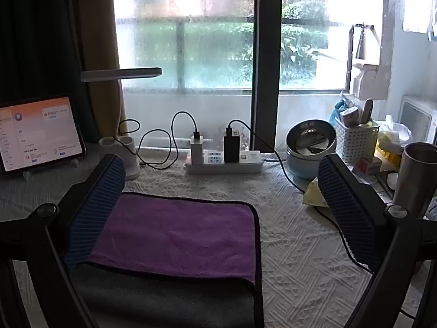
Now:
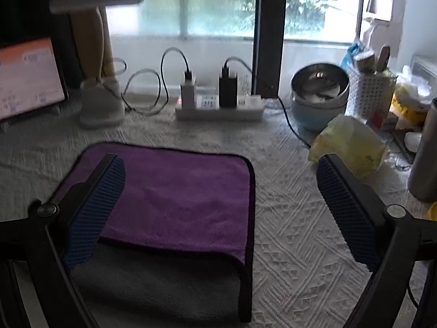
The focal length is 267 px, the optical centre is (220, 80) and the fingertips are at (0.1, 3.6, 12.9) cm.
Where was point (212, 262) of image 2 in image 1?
[229, 285]
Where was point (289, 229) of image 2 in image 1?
[289, 258]
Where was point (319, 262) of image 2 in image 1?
[315, 282]
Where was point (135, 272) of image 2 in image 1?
[165, 296]
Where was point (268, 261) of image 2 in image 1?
[274, 283]
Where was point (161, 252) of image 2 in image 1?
[185, 280]
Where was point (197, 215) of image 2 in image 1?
[213, 252]
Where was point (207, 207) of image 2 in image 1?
[221, 245]
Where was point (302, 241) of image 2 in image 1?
[300, 267]
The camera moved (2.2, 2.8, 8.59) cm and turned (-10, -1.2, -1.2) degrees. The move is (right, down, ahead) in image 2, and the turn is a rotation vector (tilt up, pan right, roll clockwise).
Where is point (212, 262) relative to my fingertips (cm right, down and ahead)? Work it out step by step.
In image 1: (229, 285)
Lens distortion: too large to triangulate
Estimated depth ~ 25.2 cm
Right of the camera ~ -0.9 cm
Down from the camera ~ 20.6 cm
Offset = (right, down, depth) - fingertips = (-0.9, 20.6, 25.2) - (0.1, 3.6, 12.9) = (-1.0, 17.0, 12.3) cm
Between the fingers? no
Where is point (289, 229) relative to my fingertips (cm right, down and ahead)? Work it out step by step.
In image 1: (289, 258)
Lens distortion: too large to triangulate
Estimated depth ~ 30.3 cm
Right of the camera ~ 9.1 cm
Down from the camera ~ 19.6 cm
Offset = (right, down, depth) - fingertips = (9.1, 19.6, 30.3) - (0.1, 3.6, 12.9) = (9.0, 16.0, 17.4) cm
Between the fingers? no
